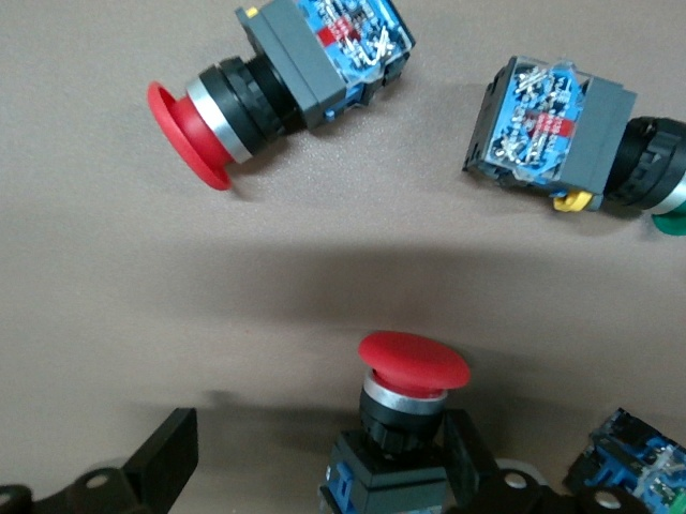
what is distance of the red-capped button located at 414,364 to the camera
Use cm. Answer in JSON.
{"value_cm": 13.6}

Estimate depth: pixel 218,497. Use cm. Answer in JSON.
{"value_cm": 17.0}

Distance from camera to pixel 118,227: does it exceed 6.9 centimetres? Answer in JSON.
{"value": true}

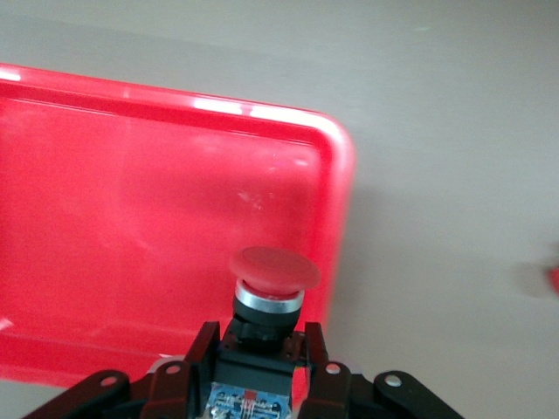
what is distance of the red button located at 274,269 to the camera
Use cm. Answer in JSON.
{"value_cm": 13.7}

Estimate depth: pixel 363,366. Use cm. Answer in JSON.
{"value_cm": 32.0}

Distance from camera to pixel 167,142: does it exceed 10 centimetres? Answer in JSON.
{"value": true}

